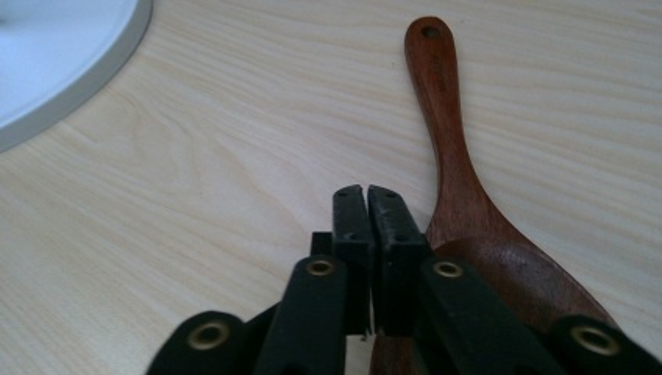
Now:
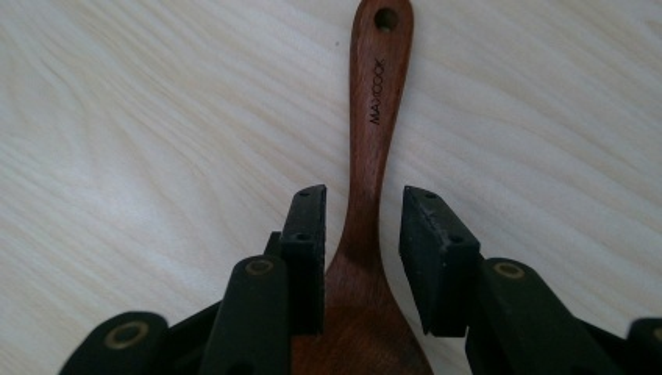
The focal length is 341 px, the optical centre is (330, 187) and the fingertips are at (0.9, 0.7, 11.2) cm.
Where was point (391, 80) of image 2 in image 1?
[447, 68]
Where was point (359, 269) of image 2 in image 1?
[468, 201]
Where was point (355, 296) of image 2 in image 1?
[471, 226]
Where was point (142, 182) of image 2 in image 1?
[240, 182]
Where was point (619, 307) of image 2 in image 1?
out of view
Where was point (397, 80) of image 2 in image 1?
[452, 68]
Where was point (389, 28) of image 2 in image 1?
[434, 35]
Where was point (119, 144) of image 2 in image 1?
[219, 157]
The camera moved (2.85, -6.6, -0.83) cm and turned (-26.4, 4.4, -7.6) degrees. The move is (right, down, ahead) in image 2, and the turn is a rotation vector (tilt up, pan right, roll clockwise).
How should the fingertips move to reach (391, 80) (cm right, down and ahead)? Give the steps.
Same point in image 1: (447, 68)
Lens distortion: small
With the camera's turn undone = (447, 68) rotated by (26.4, -4.4, 7.6) degrees = (482, -129)
Shift in y = -129 - 80 = -209 px
Pixels from centre = -129 - 187 = -316 px
Depth = (focal length · move down - pixels from centre · move ahead) / shift = (341 · (-6.6) - (-316) · (-0.83)) / (-209) = (-2250.6 - 262.28) / (-209) = -2512.88 / (-209) = 12.0 cm
Right of the camera = (x - centre x) · depth / focal length = (391 - 330) · 12.0 / 341 = 2.1 cm
Down from the camera = (y - centre y) · depth / focal length = (80 - 187) · 12.0 / 341 = -3.8 cm
Offset = (right, down, depth) - fingertips = (2.1, -3.8, 12.0) - (0.9, 0.7, 11.2) = (1.2, -4.5, 0.8) cm
Between the fingers? no
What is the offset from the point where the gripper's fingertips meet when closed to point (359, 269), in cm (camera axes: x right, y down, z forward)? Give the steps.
Same point in image 1: (468, 201)
Lens distortion: small
With the camera's turn undone = (468, 201) rotated by (26.4, -4.4, 7.6) degrees = (455, 56)
Shift in y = 56 - 269 = -213 px
Pixels from centre = 56 - 187 = -131 px
Depth = (focal length · move down - pixels from centre · move ahead) / shift = (341 · (-6.6) - (-131) · (-0.83)) / (-213) = (-2250.6 - 108.73) / (-213) = -2359.33 / (-213) = 11.1 cm
Right of the camera = (x - centre x) · depth / focal length = (359 - 330) · 11.1 / 341 = 0.9 cm
Down from the camera = (y - centre y) · depth / focal length = (269 - 187) · 11.1 / 341 = 2.7 cm
Offset = (right, down, depth) - fingertips = (0.9, 2.7, 11.1) - (0.9, 0.7, 11.2) = (0.0, 2.0, -0.1) cm
Between the fingers? no
